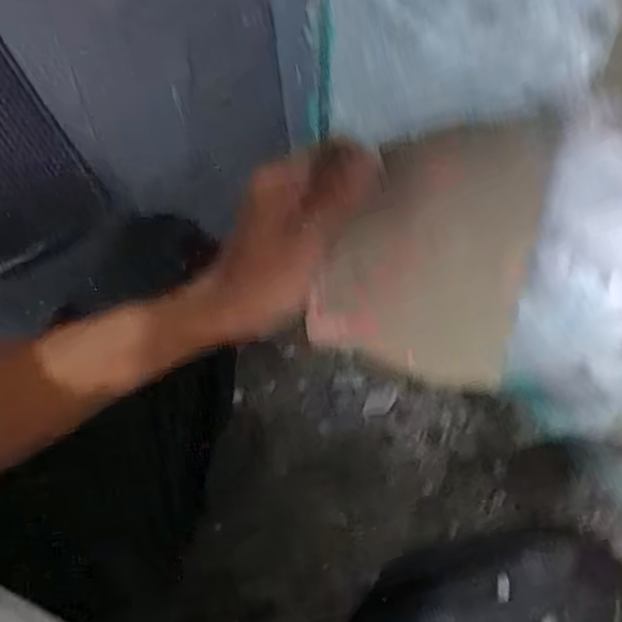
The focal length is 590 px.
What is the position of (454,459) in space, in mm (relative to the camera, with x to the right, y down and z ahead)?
(195, 203, 803)

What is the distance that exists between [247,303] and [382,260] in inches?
3.45

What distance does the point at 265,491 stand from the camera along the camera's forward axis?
79.1 cm

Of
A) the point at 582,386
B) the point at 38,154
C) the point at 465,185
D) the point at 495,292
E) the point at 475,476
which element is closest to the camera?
the point at 465,185

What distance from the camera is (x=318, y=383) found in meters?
0.855

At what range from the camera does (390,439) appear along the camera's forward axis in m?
0.822

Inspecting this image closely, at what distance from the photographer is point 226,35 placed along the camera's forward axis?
0.626m

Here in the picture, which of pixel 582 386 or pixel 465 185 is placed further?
pixel 582 386

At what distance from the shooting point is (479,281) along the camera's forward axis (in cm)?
36.8

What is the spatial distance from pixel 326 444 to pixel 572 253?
1.444 ft

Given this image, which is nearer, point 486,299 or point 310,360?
point 486,299

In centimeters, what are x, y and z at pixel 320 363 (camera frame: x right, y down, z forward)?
(1.4, 7.6, 86.3)

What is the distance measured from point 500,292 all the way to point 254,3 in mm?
405

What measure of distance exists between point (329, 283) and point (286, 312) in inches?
1.37

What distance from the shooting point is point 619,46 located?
1.164 feet

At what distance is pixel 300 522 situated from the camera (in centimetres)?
77.7

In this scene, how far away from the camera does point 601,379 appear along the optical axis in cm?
61.3

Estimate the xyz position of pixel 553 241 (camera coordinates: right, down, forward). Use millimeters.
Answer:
(219, -62, 533)

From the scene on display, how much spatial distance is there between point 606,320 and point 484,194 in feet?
0.946

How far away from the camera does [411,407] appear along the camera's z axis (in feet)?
2.732

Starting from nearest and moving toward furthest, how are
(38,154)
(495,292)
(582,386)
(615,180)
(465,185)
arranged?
(465,185), (495,292), (615,180), (38,154), (582,386)

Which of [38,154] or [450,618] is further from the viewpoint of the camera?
[38,154]

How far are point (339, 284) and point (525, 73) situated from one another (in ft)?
0.713
